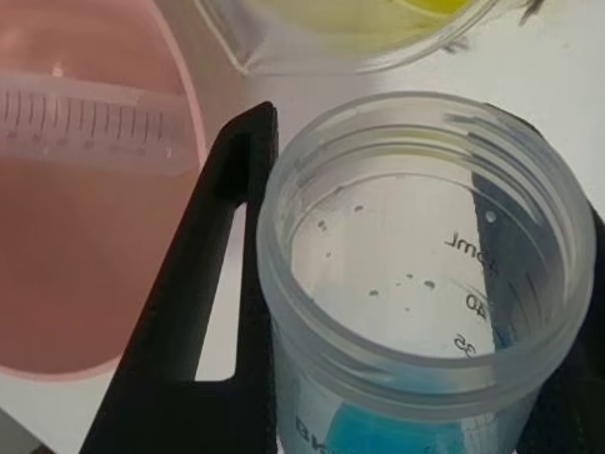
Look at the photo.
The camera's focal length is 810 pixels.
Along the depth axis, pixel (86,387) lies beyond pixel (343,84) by 0.097 metres.
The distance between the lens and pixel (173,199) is 0.295 metres.
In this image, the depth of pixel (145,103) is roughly 0.270 metres.
